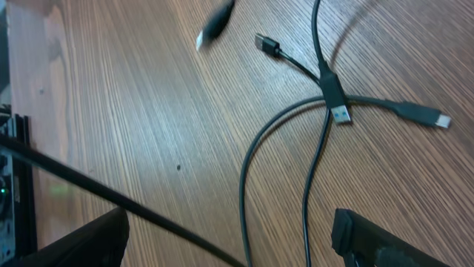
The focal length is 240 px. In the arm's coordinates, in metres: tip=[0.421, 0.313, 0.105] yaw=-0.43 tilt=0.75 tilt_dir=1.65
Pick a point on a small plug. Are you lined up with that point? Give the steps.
Small plug: pixel (215, 27)
Going straight down, the gripper lands at: (293, 202)
Error right in the picture: about -0.078 m
Error up in the picture: about 0.187 m
Picture right, in the arm's axes = (cos(yaw), sin(yaw)) = (cos(-0.43), sin(-0.43)) = (0.909, -0.417)
Picture up, in the arm's axes = (-sin(yaw), cos(yaw)) = (0.417, 0.909)
Move = error right * picture right + error up * picture up = -0.078 * (0.909, -0.417) + 0.187 * (0.417, 0.909) = (0.007, 0.203) m
New position = tip + move = (0.421, 0.313) + (0.007, 0.203) = (0.428, 0.516) m
Length of the move = sqrt(0.007^2 + 0.203^2) = 0.203 m
Lined up (within 0.02 m)? 0.203 >= 0.02, so no
